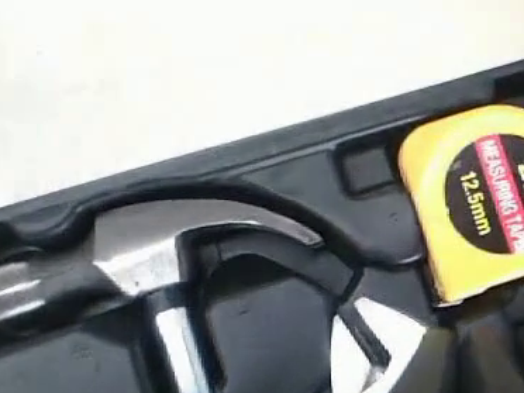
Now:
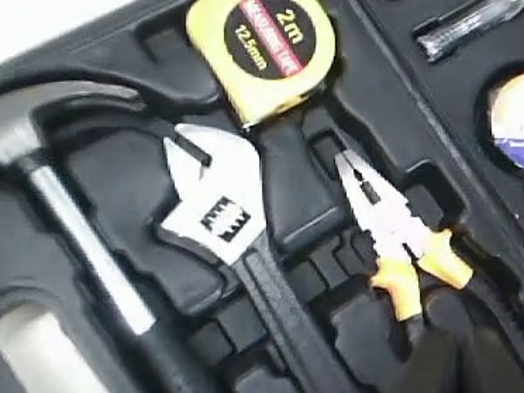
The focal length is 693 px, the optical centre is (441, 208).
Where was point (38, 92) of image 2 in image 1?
[198, 210]
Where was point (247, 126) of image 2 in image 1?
[444, 305]
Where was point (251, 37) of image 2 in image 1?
[479, 189]
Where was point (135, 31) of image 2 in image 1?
[336, 150]
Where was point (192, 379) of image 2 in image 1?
out of view
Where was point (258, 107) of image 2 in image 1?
[465, 285]
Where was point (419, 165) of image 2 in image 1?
out of view
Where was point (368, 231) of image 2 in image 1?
out of view
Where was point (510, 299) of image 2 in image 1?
out of view
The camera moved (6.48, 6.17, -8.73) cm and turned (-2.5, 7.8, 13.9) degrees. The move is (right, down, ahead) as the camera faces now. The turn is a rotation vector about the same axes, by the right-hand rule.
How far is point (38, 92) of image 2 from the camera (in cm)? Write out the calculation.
Match in image 1: (198, 210)
Lens distortion: too large to triangulate
Estimated depth ≈ 29.4 cm
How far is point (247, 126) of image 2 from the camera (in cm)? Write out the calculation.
Match in image 1: (444, 305)
Lens distortion: small
Without the rotation = (444, 305) rotated by (2.5, -7.8, -13.9) degrees = (370, 283)
Shift in y = 283 − 126 = 157 px
Pixels from centre = 283 − 208 = 75 px
Depth = (focal length × move down − pixels from centre × move ahead) / shift = (693 × 6.17 − 75 × (-8.73)) / 157 = (4275.81 − (-654.75)) / 157 = 4930.56 / 157 = 31.4 cm
